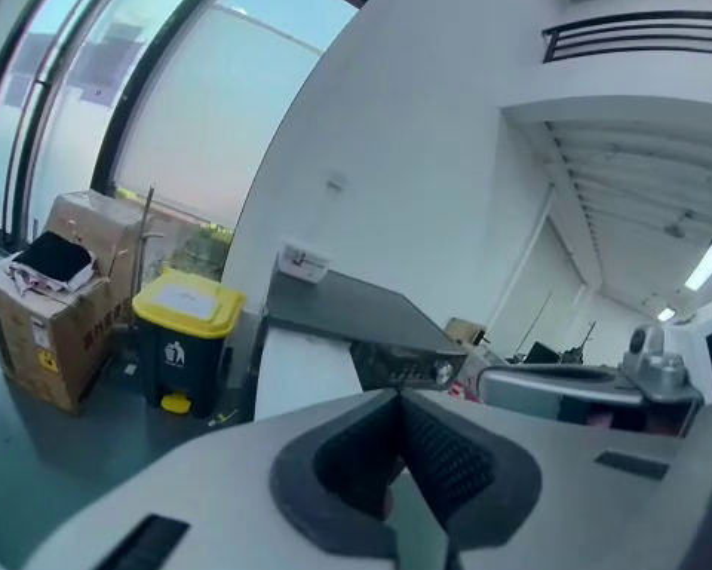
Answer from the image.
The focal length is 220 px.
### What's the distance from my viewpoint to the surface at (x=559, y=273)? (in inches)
That's 106.4 inches.

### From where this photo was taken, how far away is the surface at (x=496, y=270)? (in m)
The camera is 1.806 meters from the surface at (x=496, y=270).

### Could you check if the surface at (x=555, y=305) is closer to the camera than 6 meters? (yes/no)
yes

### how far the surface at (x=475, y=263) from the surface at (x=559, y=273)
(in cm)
Around 251.2 centimeters, point to point.

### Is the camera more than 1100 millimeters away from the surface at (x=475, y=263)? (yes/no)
yes

